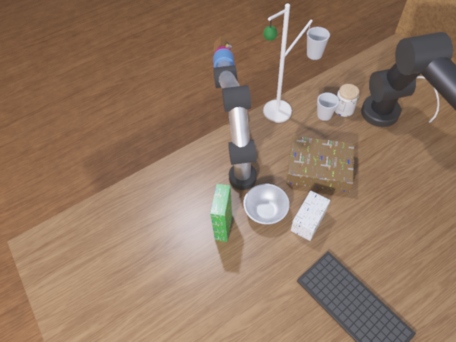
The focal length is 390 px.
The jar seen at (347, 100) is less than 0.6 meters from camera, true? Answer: no
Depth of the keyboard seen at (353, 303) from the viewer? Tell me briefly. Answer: The depth of the keyboard seen at (353, 303) is 1.07 meters.
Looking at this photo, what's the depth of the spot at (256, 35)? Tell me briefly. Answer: Seen from the camera, the spot at (256, 35) lies at a depth of 2.78 meters.
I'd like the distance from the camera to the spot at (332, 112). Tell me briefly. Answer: The spot at (332, 112) sits 1.40 meters from the camera.
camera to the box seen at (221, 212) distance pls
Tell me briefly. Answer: In camera coordinates, the box seen at (221, 212) has a depth of 1.05 meters.
